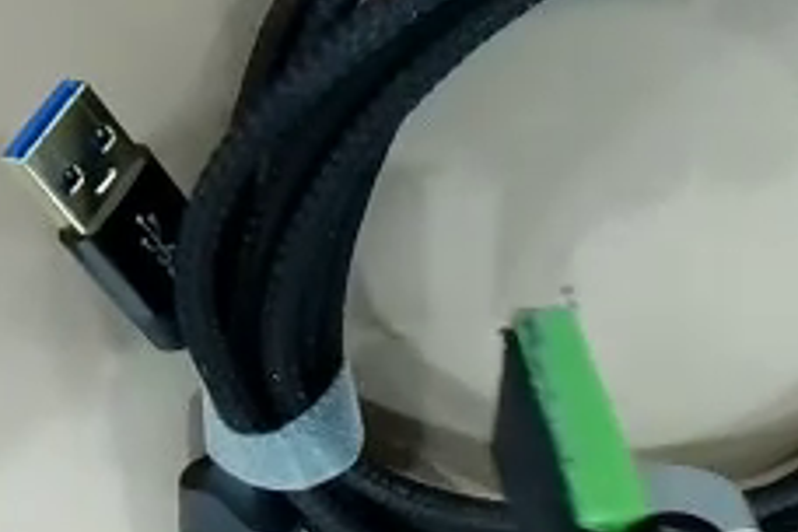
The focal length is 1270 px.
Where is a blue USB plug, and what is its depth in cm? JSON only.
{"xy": [85, 183], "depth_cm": 14.0}
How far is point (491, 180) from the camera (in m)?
0.156
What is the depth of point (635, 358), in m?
0.168
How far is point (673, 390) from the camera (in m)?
0.171
